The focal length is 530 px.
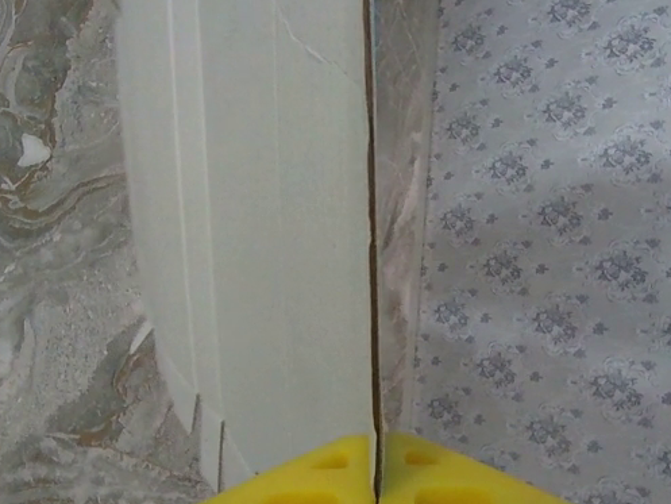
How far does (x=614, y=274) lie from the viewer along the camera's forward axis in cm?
50.7

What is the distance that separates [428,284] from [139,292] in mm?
371

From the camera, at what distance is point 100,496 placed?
383 mm

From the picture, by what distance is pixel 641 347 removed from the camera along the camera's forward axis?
18.98 inches

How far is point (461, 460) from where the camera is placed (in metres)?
0.077

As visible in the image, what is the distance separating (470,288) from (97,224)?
41.1 centimetres

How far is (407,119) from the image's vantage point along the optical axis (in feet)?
2.073

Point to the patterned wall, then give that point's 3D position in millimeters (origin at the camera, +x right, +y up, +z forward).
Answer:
(612,206), at (281, 47, 517)

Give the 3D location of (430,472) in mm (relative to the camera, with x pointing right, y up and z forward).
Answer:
(14, -32, 75)

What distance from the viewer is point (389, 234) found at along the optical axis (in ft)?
1.997

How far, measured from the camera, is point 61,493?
14.42 inches

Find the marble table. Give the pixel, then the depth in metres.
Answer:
(18, 206), 0.351 metres

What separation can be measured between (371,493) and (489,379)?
559mm

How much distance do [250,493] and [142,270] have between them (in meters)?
0.346

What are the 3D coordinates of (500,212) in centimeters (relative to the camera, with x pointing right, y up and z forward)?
(19.3, 4.6, 60.5)

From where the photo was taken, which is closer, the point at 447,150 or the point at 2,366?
the point at 2,366

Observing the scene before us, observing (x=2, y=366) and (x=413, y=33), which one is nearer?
(x=2, y=366)

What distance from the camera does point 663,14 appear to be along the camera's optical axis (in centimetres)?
50.3

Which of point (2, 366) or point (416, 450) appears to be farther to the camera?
point (2, 366)
